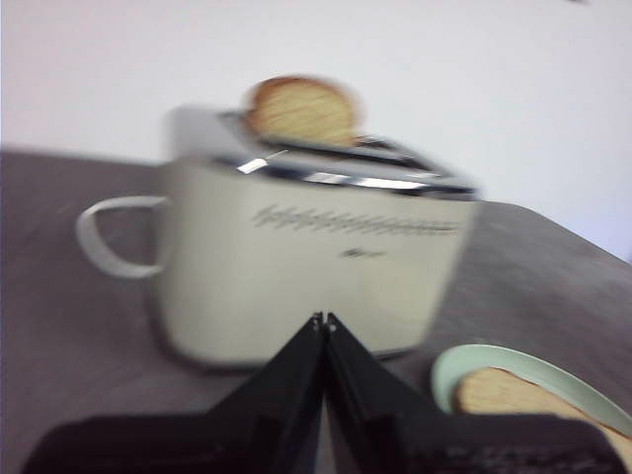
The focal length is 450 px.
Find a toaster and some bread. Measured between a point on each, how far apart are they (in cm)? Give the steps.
Toaster: at (281, 229), depth: about 29.4 cm
Bread: at (292, 108), depth: about 36.9 cm
Offset across the image: about 10.1 cm
Depth offset = 36.9 - 29.4 = 7.5 cm
Total distance = sqrt(offset across the image^2 + depth offset^2) = sqrt(10.1^2 + 7.5^2) = 12.6 cm
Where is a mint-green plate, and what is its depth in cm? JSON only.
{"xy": [459, 360], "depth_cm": 43.7}
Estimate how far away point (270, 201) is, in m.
0.282
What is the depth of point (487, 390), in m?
0.402
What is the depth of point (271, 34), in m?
0.720
